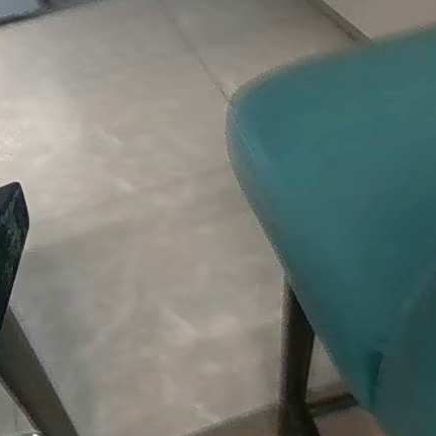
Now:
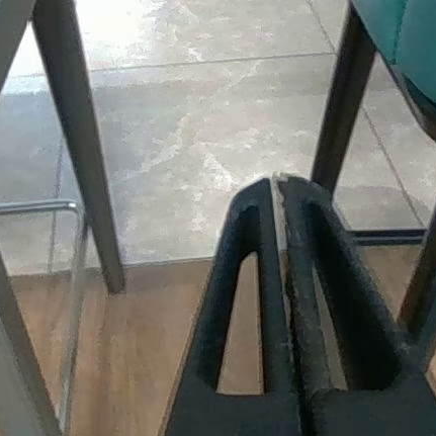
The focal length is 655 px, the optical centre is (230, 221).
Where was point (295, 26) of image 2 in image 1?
[220, 131]
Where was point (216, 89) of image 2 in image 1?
[155, 223]
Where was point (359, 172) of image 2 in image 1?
hidden
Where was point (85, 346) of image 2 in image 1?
out of view
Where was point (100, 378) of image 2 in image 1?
out of view
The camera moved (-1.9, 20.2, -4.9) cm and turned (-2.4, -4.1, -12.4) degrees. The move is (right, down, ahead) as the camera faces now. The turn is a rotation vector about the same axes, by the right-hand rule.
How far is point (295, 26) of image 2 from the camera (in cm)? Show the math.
Same point in image 1: (220, 131)
Lens distortion: small
Corrected for the turn = (220, 131) rotated by (2.4, 4.1, 12.4) degrees = (289, 108)
Shift in y = 108 - 26 = 82 px
Pixels from centre = 108 - 221 = -113 px
Depth = (focal length * move down - pixels from centre * move ahead) / shift = (655 * 20.2 - (-113) * (-4.9)) / 82 = (13231 - 553.7) / 82 = 12677.3 / 82 = 154.6 cm
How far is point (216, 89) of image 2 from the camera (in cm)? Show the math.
Same point in image 1: (155, 223)
Lens distortion: small
Corrected for the turn = (155, 223) rotated by (2.4, 4.1, 12.4) degrees = (206, 185)
Shift in y = 185 - 89 = 96 px
Pixels from centre = 185 - 221 = -36 px
Depth = (focal length * move down - pixels from centre * move ahead) / shift = (655 * 20.2 - (-36) * (-4.9)) / 96 = (13231 - 176.4) / 96 = 13054.6 / 96 = 136.0 cm
